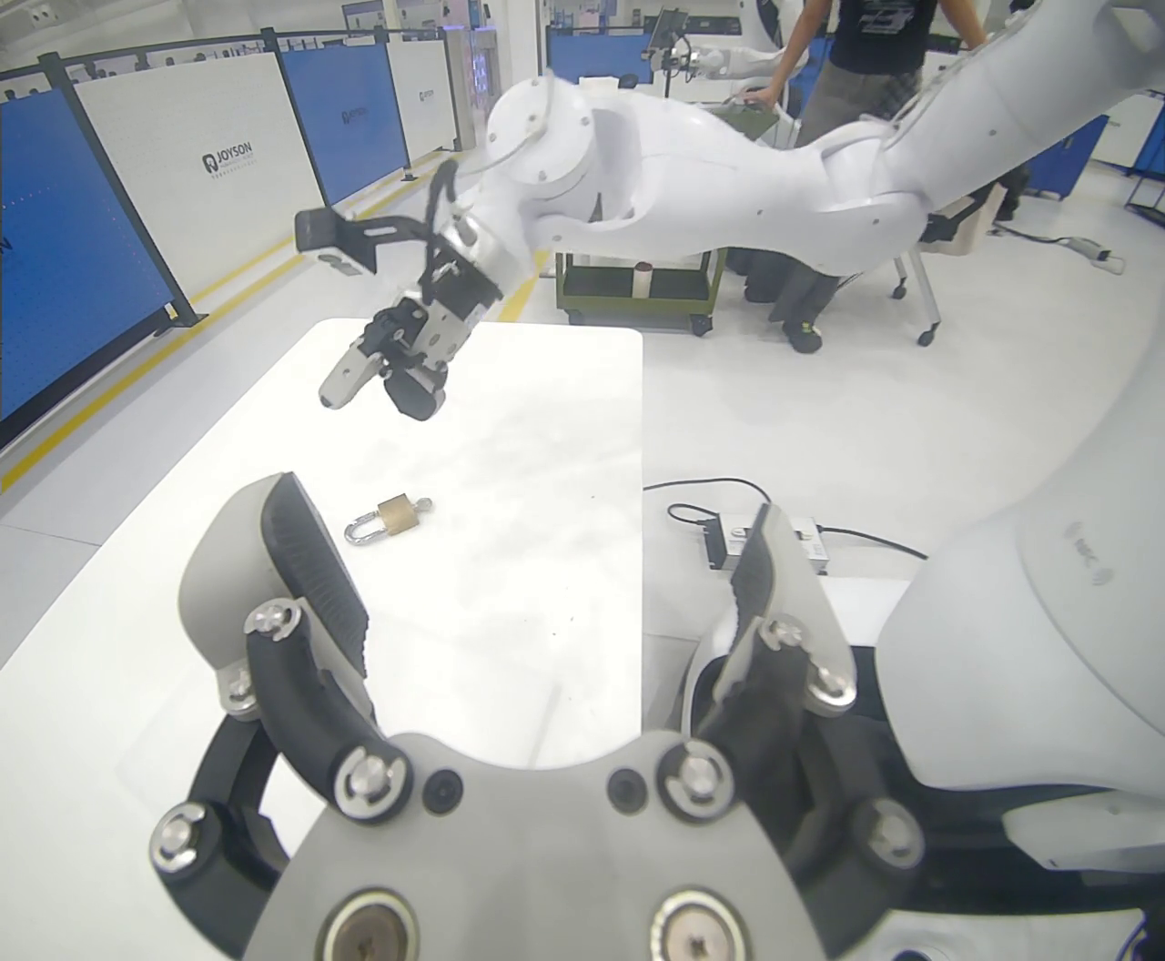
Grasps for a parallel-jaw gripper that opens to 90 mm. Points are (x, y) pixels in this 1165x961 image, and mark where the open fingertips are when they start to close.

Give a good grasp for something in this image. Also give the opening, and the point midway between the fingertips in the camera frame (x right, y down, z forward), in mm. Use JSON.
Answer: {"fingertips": [[373, 525], [426, 505]], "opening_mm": 58, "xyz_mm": [-161, 33, 466]}

